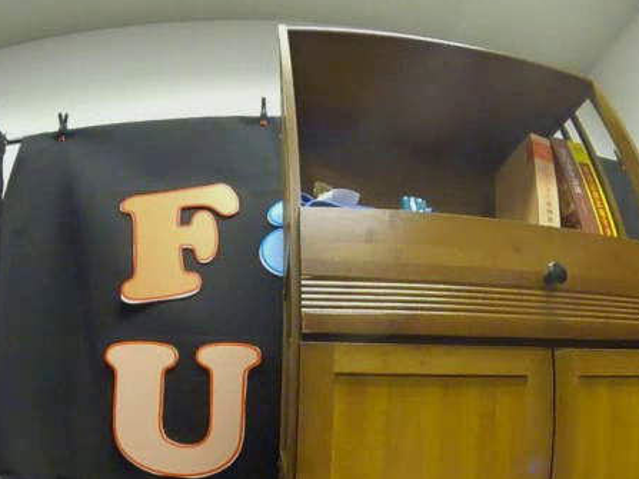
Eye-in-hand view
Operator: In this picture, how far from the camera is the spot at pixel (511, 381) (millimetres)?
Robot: ~451mm
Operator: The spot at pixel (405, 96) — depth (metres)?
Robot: ~0.907m
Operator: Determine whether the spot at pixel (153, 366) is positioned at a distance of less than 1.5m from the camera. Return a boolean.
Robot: true
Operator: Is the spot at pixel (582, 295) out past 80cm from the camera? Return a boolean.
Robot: false
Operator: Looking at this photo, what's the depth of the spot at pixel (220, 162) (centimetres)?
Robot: ~120.8cm
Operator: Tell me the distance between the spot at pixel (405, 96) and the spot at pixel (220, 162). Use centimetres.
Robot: ~54.3cm
